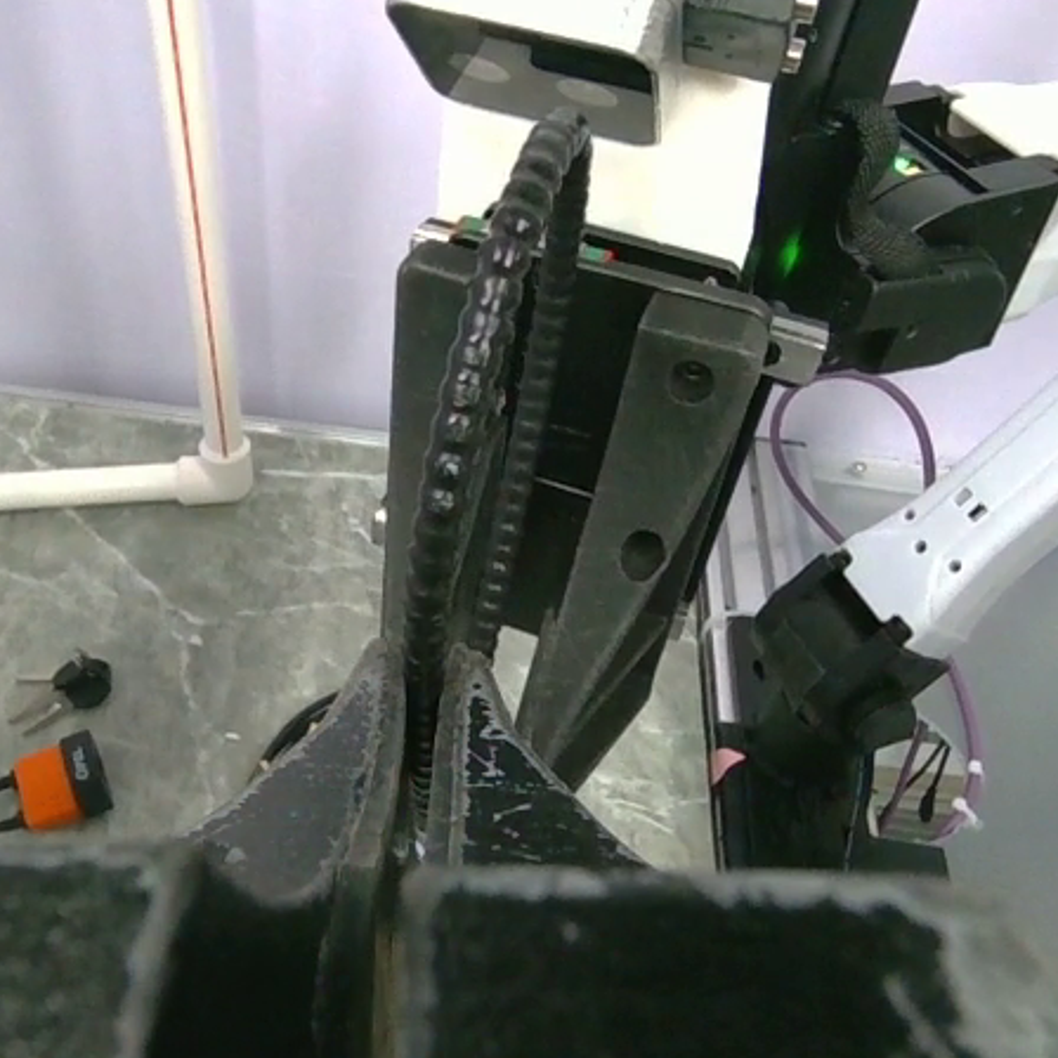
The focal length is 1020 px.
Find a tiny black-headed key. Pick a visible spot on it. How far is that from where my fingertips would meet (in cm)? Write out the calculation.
Where the fingertips would meet: pixel (437, 667), depth ≈ 14.9 cm
Tiny black-headed key: pixel (74, 683), depth ≈ 58.9 cm
Ahead = object depth - fingertip depth = 58.9 - 14.9 = 44.0 cm
Right of the fingertips ≈ -22.8 cm
Down from the fingertips ≈ 6.2 cm
Distance = √(ahead² + right² + down²) = √(44.0² + (-22.8)² + 6.2²) = 49.9 cm
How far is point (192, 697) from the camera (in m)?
0.605
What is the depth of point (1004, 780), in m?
0.618
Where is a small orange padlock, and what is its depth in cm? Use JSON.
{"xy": [60, 787], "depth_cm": 53.6}
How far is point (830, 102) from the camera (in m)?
0.242
